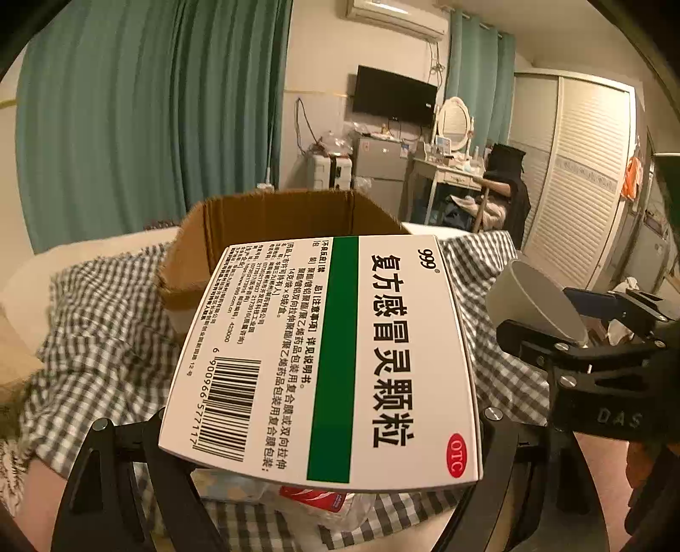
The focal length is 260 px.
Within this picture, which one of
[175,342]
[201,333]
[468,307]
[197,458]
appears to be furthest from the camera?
[468,307]

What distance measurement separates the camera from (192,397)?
0.226ft

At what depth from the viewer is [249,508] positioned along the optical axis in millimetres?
172

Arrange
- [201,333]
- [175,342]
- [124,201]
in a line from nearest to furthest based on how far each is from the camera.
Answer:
[201,333] < [175,342] < [124,201]

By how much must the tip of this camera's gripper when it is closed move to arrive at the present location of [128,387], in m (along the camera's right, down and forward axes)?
(-0.233, 0.078, 0.091)

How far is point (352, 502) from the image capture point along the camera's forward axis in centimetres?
16.7

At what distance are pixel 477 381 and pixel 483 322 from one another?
0.110 m

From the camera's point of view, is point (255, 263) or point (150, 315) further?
point (150, 315)

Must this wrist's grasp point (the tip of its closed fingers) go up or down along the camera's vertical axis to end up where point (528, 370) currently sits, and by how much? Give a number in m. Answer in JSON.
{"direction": "down", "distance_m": 0.064}

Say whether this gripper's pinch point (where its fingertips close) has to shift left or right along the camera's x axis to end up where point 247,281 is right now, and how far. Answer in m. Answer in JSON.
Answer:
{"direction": "left", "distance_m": 0.032}

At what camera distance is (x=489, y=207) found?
1.404 meters

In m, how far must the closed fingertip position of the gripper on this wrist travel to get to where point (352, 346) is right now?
0.059

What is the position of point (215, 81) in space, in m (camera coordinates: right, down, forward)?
(-0.896, -1.638, 1.411)

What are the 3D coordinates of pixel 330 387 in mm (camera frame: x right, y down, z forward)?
(0, 26, 68)

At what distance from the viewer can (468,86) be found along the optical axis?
1.574m

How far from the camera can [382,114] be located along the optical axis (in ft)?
5.730

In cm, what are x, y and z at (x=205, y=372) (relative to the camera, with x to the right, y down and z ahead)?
(-4.0, 2.6, 7.5)

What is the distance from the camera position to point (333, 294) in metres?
0.088

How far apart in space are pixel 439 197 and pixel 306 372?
6.907ft

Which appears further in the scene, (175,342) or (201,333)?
(175,342)

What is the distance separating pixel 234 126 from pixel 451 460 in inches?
89.31

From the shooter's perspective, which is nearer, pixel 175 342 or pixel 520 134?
pixel 175 342

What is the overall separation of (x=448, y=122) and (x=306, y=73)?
1.278m

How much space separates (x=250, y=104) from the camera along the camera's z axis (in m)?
1.599

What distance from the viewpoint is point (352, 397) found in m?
0.065

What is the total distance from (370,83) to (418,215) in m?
1.196

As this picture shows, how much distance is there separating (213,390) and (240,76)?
228.8cm
